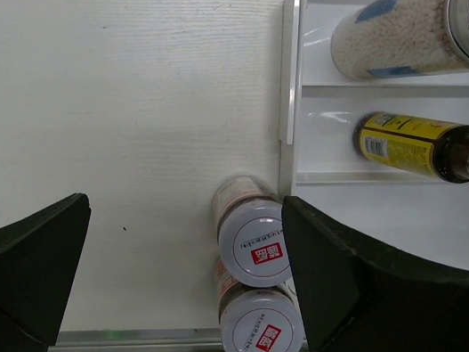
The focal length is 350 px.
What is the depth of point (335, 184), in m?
0.326
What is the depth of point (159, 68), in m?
0.311
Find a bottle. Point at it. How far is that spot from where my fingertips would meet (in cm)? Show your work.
Where the fingertips would meet: pixel (183, 203), depth ≈ 14.9 cm
Bottle: pixel (447, 151), depth ≈ 20.9 cm
Forward = object depth − fingertip depth = 20.9 − 14.9 = 6.0 cm
Right of the fingertips ≈ 15.7 cm
Down from the fingertips ≈ -2.4 cm
Straight-line distance = √(forward² + right² + down²) = √(6.0² + 15.7² + (-2.4)²) = 17.0 cm
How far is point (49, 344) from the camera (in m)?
0.114
